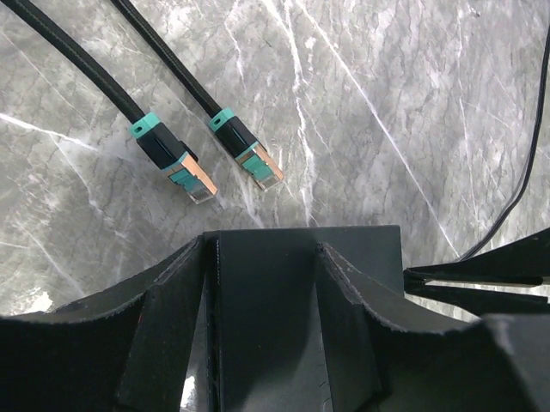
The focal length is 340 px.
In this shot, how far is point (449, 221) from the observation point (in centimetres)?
23.4

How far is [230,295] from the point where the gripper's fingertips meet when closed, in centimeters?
2.9

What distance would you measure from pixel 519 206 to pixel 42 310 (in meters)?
0.329

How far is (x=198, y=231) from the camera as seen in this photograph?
0.155 m

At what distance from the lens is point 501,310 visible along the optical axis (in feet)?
0.443

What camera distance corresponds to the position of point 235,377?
0.409ft

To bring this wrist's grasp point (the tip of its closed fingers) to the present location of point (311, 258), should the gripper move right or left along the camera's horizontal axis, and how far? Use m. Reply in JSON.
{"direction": "right", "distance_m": 0.022}

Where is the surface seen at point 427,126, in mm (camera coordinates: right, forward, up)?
(107, 233, 57)

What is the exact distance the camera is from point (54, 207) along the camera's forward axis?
130 mm

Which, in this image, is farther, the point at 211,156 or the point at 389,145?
the point at 389,145

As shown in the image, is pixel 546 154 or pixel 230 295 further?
pixel 546 154

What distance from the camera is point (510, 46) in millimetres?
291

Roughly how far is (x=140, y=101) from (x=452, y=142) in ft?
0.694

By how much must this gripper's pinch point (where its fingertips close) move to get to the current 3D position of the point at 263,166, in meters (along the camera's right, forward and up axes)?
(0.001, 0.011, 0.037)

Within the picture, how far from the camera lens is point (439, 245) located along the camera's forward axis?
227mm

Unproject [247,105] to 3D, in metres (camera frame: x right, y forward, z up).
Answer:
(-0.013, 0.172, 0.053)

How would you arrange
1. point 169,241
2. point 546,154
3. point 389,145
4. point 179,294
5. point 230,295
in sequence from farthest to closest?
point 546,154 > point 389,145 > point 169,241 > point 230,295 > point 179,294

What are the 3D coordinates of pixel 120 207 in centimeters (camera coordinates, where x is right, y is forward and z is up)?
(-6.4, 14.1, 0.0)

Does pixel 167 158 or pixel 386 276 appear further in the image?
pixel 386 276

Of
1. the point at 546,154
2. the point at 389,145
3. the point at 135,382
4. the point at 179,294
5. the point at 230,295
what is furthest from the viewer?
the point at 546,154

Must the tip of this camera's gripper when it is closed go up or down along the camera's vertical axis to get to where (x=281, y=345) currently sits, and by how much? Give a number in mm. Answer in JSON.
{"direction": "down", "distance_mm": 37}

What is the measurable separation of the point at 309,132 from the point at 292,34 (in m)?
0.056

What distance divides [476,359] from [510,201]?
0.950 feet

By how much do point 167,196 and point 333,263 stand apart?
0.264 feet

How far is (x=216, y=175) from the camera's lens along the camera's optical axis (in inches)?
6.35

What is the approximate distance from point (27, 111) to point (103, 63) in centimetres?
3.6
